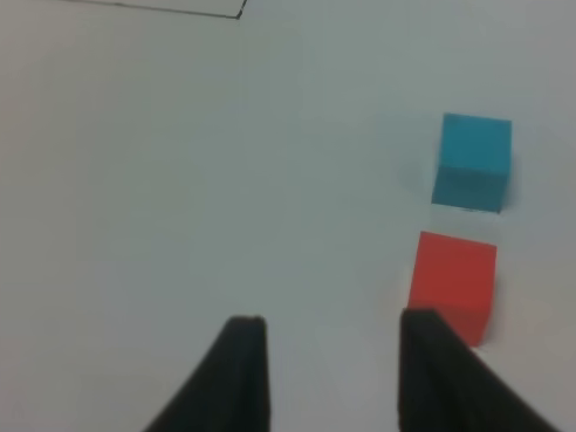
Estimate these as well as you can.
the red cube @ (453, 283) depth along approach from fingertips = 20.5 centimeters.
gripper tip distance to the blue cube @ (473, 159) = 30.1 centimeters.
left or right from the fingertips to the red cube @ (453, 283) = Right.
